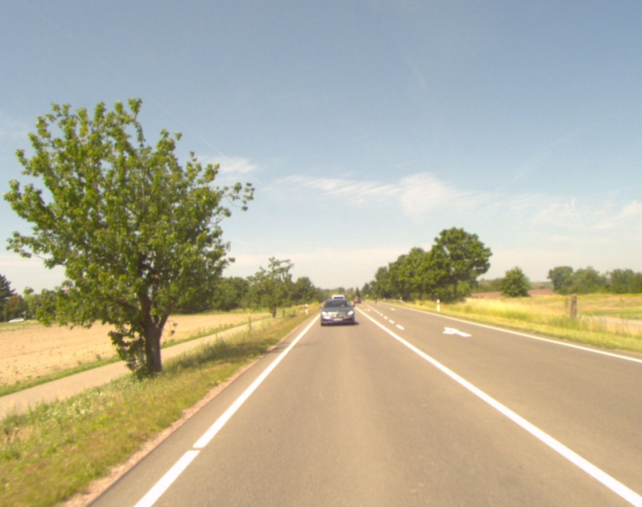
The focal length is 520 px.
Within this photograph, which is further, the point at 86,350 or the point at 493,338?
the point at 86,350

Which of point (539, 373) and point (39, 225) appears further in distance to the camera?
point (39, 225)

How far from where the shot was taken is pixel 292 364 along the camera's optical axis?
12.9m

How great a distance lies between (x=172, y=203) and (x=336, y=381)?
7.87m

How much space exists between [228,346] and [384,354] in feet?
23.0

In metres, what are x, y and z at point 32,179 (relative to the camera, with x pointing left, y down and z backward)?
(6.78, -1.70, -12.68)

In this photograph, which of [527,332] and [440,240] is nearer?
[527,332]

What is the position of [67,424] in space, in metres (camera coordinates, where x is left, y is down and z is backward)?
(4.23, 2.87, -8.56)

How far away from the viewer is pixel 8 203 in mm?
13279

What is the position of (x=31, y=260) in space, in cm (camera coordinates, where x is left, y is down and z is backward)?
(799, 26, -1463)

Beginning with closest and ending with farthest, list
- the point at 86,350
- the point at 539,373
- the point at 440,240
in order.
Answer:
1. the point at 539,373
2. the point at 86,350
3. the point at 440,240

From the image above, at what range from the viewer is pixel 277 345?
17.9m

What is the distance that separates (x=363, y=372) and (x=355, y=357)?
2.79 metres

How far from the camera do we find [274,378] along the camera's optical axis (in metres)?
10.7

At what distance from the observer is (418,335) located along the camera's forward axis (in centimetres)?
1987

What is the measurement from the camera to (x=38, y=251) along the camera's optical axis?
14267 mm

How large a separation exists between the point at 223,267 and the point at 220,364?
9.94 ft

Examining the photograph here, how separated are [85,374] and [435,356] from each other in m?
15.5

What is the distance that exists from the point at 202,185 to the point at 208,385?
22.5ft

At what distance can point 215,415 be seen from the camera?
7.49m

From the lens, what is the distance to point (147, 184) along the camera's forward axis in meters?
14.2

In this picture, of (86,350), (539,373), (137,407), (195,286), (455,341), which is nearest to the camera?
(137,407)

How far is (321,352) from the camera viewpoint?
15136 millimetres
